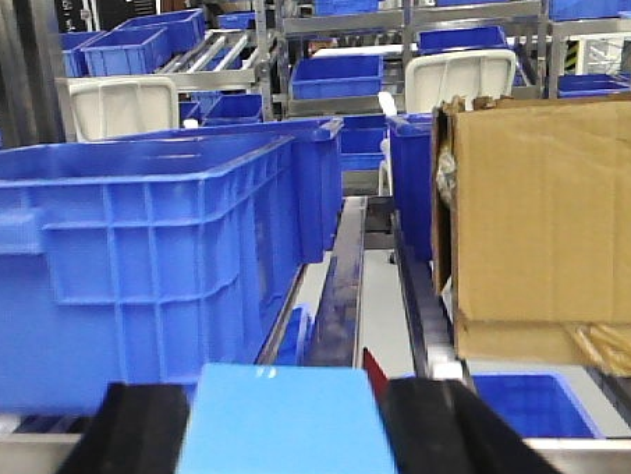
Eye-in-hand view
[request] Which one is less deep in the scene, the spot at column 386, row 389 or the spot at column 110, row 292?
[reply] the spot at column 386, row 389
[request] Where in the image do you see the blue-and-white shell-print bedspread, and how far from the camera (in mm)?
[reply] blue-and-white shell-print bedspread not visible
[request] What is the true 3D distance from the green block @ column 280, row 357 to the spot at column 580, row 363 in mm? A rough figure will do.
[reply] green block not found
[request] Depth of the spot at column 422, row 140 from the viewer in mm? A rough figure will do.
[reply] roughly 820 mm
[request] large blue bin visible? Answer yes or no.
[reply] yes
